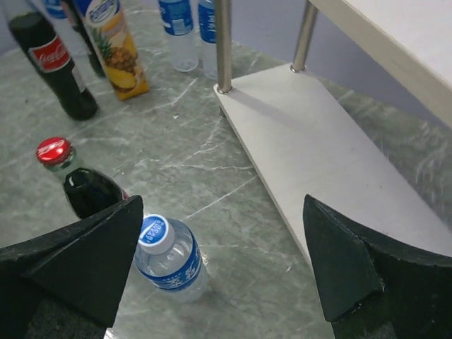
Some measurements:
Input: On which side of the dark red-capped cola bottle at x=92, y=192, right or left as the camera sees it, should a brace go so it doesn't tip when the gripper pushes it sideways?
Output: left
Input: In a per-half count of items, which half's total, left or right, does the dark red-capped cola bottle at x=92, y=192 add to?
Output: left
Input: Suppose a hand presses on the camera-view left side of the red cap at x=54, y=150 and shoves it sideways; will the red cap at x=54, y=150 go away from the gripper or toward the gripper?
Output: toward the gripper
